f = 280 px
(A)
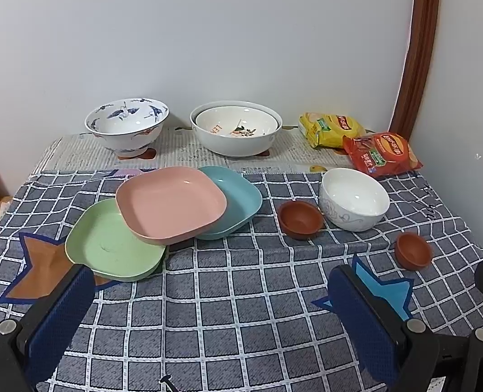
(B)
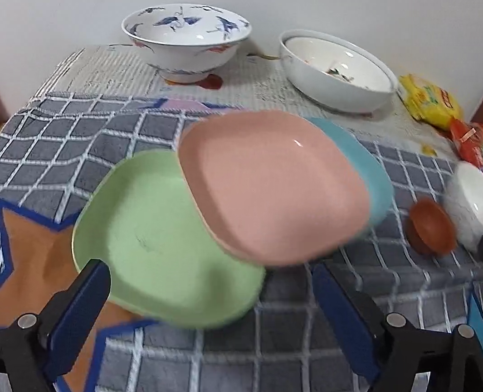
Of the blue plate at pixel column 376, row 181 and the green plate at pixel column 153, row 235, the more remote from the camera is the blue plate.
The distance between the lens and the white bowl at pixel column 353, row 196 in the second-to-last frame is 46.7 centimeters.
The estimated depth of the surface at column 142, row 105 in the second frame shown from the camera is 30.6 centimeters.
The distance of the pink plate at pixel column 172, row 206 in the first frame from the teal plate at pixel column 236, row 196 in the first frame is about 11.8 centimeters.
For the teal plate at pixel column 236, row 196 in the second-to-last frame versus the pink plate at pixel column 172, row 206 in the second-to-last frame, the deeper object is the teal plate.
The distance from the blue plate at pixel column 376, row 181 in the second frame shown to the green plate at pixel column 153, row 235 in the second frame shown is 23.3 centimeters.
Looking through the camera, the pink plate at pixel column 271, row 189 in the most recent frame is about 23.3 centimeters away.
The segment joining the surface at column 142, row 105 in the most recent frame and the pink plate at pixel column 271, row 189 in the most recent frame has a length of 19.1 centimeters.
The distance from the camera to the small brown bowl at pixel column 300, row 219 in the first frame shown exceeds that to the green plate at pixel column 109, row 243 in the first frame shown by 6.7 centimeters.
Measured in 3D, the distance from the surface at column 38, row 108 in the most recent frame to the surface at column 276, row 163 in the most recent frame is 30.3 centimeters.
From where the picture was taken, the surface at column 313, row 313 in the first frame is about 31.7 centimeters away.
